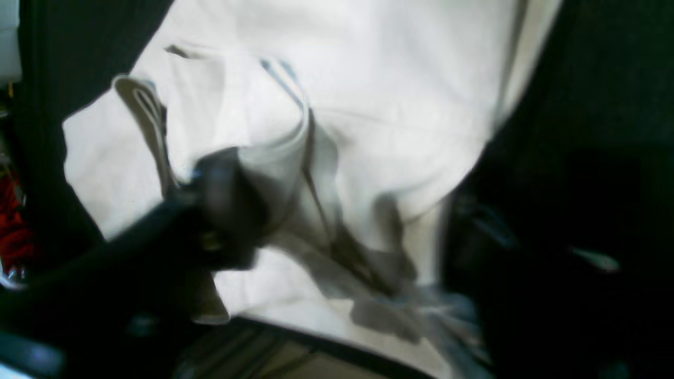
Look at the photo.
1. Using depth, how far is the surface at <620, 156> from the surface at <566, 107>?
roughly 1.6 centimeters
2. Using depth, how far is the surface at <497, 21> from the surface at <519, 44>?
roughly 0.9 centimeters
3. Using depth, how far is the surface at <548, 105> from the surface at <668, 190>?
roughly 3.1 centimeters
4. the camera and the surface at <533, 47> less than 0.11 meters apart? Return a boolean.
true
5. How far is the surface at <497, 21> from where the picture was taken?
roughly 7.6 centimeters
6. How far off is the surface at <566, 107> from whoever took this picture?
roughly 7.2 centimeters
